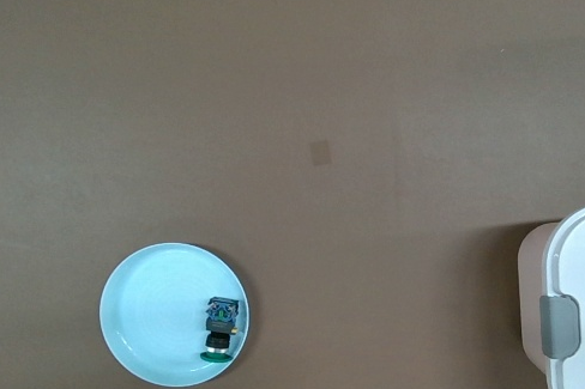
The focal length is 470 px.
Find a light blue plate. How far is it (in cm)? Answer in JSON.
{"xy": [156, 295], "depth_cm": 59.3}
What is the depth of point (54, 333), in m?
0.59
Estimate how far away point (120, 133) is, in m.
0.57
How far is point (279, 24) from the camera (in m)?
0.57
